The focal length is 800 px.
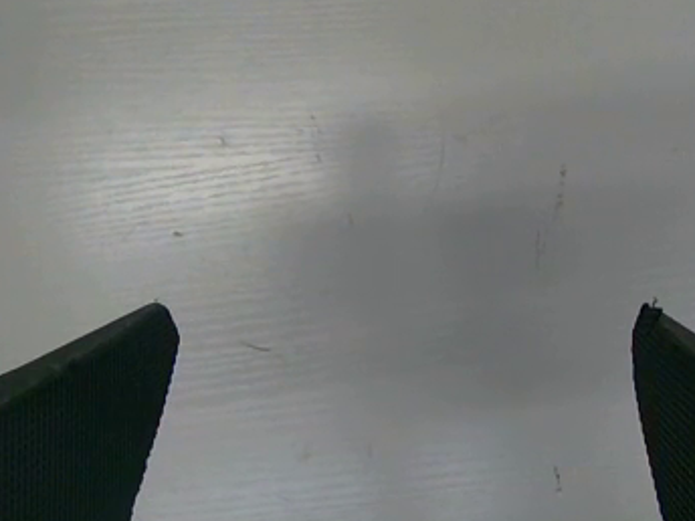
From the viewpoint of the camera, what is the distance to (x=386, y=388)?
348 mm

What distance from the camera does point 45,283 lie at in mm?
344

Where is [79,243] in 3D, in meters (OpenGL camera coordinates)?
(-0.110, 0.007, -0.342)

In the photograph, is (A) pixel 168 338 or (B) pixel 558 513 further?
(B) pixel 558 513

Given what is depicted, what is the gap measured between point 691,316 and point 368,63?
0.181 m

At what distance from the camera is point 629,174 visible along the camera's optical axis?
1.102 ft

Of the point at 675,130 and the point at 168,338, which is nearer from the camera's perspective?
the point at 168,338

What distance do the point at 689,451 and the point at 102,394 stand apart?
86mm

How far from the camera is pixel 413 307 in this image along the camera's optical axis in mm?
344

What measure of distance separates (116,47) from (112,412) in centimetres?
24.2

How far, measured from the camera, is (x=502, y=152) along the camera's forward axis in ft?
1.100

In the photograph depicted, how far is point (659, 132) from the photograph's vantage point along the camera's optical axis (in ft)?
1.094

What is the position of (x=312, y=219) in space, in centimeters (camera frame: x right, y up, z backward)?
(-1.4, 1.8, -34.0)

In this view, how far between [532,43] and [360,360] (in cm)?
15.5

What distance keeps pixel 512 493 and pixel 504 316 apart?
0.266ft

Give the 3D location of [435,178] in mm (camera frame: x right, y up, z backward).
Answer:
(38, 35, -337)

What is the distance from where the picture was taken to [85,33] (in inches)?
13.03

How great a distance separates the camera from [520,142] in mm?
335

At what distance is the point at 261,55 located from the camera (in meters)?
0.331

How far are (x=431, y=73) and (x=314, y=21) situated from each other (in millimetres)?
53
